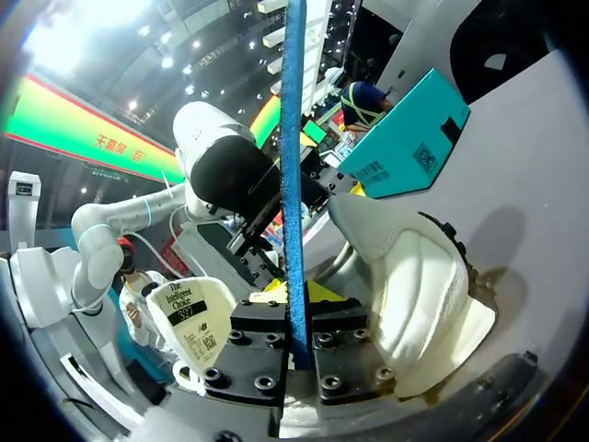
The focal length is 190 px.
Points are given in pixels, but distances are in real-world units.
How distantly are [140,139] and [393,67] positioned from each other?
6276mm

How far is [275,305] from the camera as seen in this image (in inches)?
3.32

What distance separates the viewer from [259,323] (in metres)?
0.07

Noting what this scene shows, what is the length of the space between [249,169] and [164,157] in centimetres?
680.0

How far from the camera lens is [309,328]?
0.08 metres

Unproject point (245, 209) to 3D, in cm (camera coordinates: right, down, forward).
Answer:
(-5.5, -0.2, 19.4)

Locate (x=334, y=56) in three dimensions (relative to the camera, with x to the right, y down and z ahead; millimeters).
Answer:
(1396, -6105, 5796)

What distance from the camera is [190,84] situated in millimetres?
4104

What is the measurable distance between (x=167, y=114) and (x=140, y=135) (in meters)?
1.06

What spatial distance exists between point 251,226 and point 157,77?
5.98 metres

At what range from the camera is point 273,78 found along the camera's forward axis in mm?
5880

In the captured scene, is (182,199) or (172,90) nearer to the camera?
(182,199)

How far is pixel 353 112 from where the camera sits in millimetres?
1631

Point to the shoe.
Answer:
(414,286)

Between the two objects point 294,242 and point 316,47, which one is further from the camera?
point 316,47

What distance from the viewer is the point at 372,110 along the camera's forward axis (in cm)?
146.6

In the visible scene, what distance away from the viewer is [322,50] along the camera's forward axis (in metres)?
5.58

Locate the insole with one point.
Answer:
[293,138]

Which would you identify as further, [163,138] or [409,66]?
[163,138]
